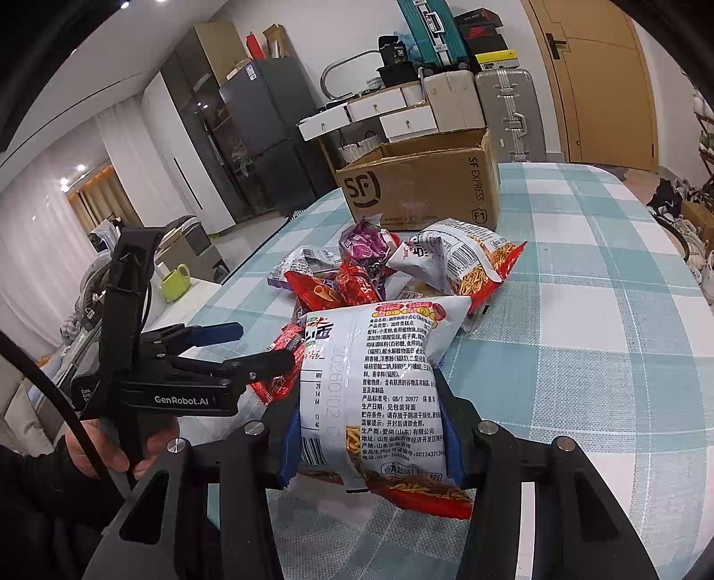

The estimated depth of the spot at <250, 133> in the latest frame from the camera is 2.01 m.
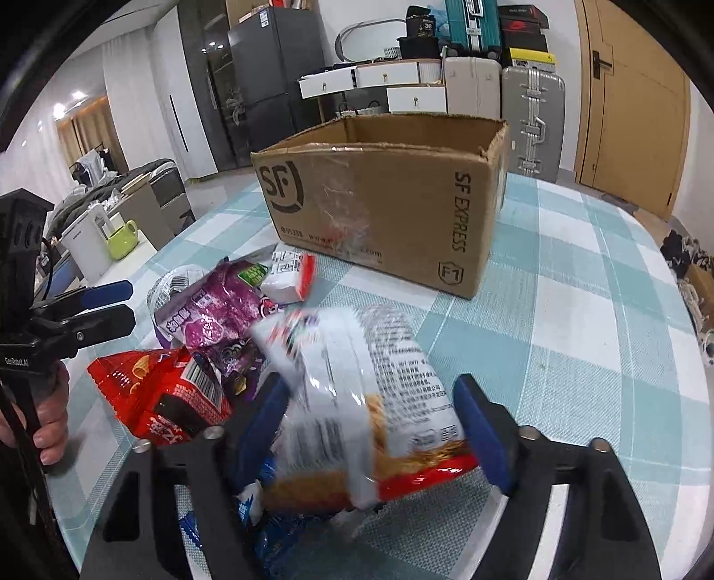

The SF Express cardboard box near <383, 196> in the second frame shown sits 0.18 m from the camera.
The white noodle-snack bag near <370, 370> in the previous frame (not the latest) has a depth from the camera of 0.10 m.
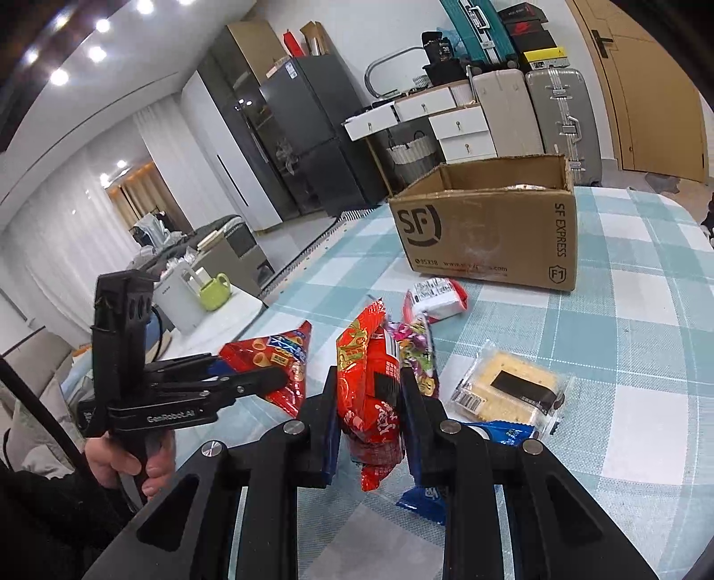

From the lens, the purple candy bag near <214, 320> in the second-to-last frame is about 0.14 m away.
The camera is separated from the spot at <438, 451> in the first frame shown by 0.08 m.
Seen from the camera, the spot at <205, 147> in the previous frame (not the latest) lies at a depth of 2.42 m.
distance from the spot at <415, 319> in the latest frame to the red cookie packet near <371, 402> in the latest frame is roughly 0.18 m
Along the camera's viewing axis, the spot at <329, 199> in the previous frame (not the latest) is 0.20 m out.
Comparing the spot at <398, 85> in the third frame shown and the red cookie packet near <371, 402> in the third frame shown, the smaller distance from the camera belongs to the red cookie packet near <371, 402> in the third frame shown.
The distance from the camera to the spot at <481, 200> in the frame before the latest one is 0.14 m.
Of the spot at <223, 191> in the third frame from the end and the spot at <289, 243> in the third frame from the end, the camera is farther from the spot at <223, 191> in the third frame from the end.
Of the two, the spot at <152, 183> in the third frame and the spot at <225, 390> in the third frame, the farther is the spot at <152, 183> in the third frame.
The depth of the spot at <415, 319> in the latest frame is 0.27 m.
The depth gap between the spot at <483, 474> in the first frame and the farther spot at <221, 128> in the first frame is 2.07 m.
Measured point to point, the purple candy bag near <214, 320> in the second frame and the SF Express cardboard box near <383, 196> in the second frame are 0.13 m apart.
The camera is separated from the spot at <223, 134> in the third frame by 2.56 m.
